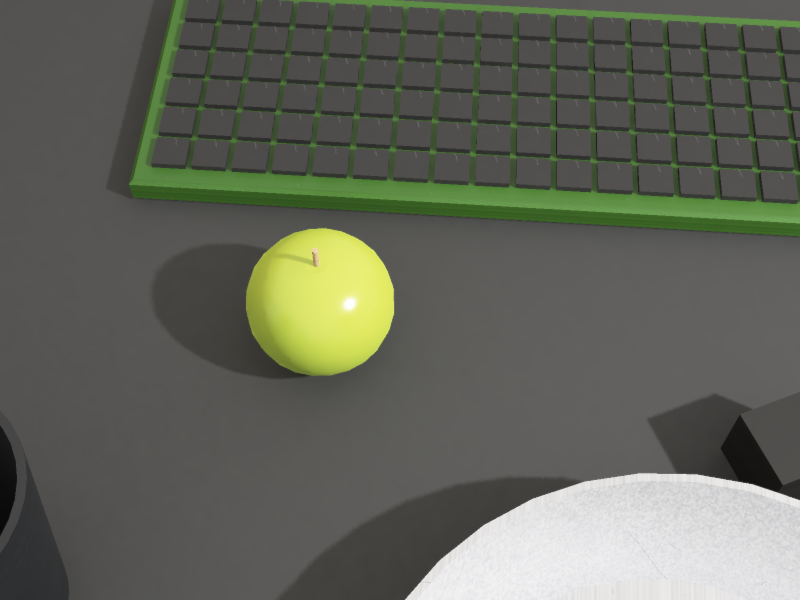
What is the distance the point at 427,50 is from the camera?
0.578 metres

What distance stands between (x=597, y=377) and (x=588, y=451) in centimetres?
3.6

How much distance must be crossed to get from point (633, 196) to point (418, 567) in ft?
0.657

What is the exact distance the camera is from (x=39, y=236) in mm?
537

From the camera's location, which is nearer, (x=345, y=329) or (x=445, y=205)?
(x=345, y=329)

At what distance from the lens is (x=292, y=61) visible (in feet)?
1.881

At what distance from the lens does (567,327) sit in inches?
20.18

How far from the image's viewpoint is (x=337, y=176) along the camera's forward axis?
0.538 meters

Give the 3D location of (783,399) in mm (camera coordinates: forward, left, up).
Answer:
(458, -153, -40)

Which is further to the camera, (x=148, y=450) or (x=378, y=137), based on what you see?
(x=378, y=137)

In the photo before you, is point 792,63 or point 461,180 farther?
point 792,63

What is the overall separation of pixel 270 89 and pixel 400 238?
0.101m

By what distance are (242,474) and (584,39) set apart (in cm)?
28.0

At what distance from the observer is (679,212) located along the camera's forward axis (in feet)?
1.738

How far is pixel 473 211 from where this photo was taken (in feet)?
1.764

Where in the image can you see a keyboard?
(478, 113)

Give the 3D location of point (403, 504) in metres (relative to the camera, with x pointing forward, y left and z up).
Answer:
(0.468, -0.001, -0.083)

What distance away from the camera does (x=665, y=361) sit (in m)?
0.504
